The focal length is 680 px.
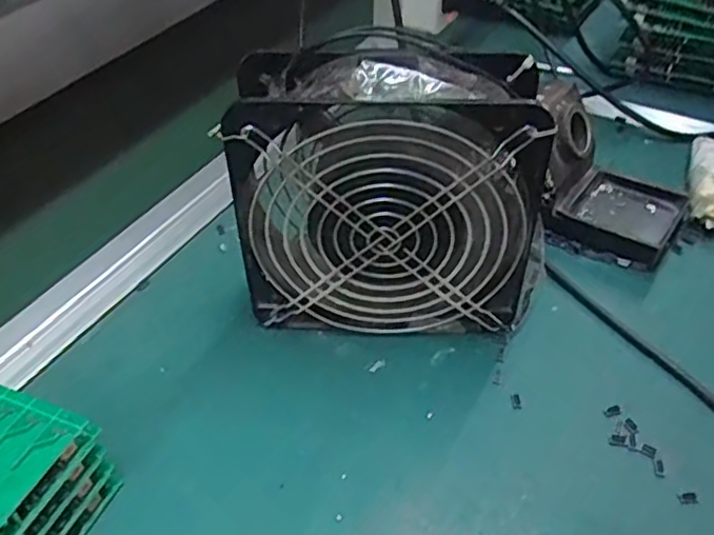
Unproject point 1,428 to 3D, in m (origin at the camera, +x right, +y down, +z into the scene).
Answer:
(-0.150, 0.068, 0.288)

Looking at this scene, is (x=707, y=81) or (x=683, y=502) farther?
(x=707, y=81)

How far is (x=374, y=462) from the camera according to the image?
1.108ft

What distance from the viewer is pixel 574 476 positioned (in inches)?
13.13

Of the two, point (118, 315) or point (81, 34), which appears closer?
point (118, 315)

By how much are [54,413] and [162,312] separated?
0.423 feet

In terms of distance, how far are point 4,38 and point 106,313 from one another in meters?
0.293

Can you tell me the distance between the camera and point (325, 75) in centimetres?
33.1

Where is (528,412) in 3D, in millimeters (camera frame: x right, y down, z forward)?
(90, 76, 359)

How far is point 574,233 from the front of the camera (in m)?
0.443

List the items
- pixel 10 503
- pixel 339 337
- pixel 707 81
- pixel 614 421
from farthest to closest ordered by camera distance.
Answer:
1. pixel 707 81
2. pixel 339 337
3. pixel 614 421
4. pixel 10 503

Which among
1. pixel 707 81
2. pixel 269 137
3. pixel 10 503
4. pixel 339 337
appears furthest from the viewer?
pixel 707 81

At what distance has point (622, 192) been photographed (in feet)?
1.547

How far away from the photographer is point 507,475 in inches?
13.10

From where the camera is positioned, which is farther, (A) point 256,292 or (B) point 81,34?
(B) point 81,34

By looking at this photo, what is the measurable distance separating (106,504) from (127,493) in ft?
0.034

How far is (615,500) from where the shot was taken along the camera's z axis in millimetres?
325

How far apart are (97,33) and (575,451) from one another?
1.776 ft

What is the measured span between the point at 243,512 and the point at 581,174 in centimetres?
30.6

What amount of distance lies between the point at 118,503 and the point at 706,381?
1.007 ft

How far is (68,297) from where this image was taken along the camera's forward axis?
0.411 m

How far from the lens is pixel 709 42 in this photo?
1.769ft

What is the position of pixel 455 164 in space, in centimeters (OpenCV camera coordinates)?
(4.5, -4.7, 31.3)
